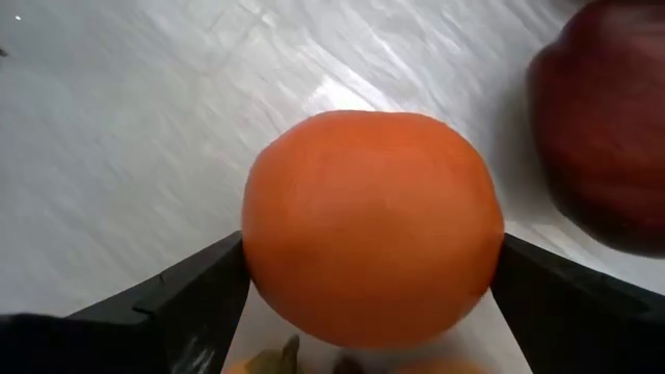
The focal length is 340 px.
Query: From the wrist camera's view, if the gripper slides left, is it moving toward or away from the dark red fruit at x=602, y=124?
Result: away from
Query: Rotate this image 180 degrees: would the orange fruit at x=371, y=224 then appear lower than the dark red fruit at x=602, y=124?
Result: no
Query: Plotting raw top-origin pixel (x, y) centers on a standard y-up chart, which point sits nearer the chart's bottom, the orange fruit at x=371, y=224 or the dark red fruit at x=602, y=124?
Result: the dark red fruit
